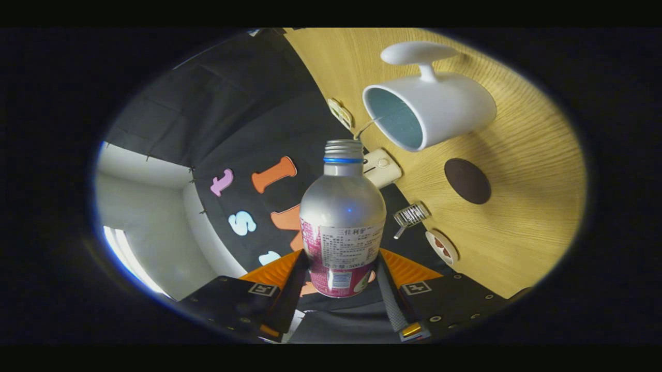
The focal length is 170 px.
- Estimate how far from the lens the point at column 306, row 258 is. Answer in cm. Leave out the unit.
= 13.0
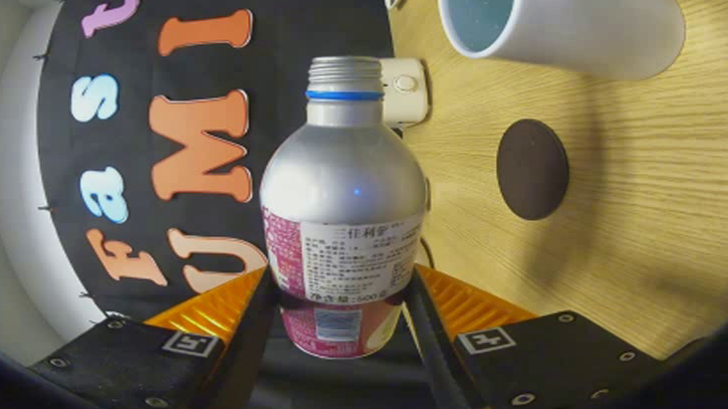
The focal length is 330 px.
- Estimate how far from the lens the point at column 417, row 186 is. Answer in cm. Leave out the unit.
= 10.9
